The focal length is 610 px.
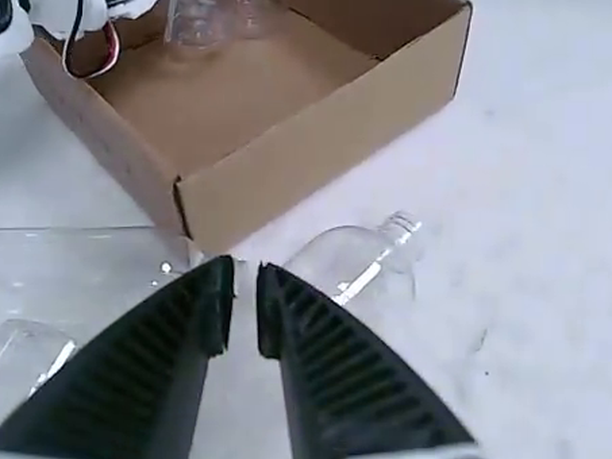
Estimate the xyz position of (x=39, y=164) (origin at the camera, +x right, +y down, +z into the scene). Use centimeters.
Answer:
(-13.0, -3.2, 29.2)

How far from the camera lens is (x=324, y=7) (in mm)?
331

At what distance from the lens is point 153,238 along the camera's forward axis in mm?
258

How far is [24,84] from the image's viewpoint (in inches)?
13.16

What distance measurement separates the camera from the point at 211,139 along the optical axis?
0.975ft

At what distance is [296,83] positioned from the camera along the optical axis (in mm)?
322

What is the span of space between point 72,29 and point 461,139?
17.6 cm

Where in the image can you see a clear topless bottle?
[358, 262]

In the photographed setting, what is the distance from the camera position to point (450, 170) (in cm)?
27.6

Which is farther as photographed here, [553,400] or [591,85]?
[591,85]

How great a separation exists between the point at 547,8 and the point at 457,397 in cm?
25.2

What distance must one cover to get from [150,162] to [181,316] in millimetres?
106

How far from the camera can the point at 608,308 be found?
228 millimetres

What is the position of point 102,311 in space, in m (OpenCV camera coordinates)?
(-0.080, 0.032, 0.237)

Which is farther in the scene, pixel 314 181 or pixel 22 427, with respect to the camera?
pixel 314 181

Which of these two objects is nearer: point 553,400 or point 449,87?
point 553,400

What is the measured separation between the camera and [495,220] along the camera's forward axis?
256 mm

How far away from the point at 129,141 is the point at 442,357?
138 millimetres
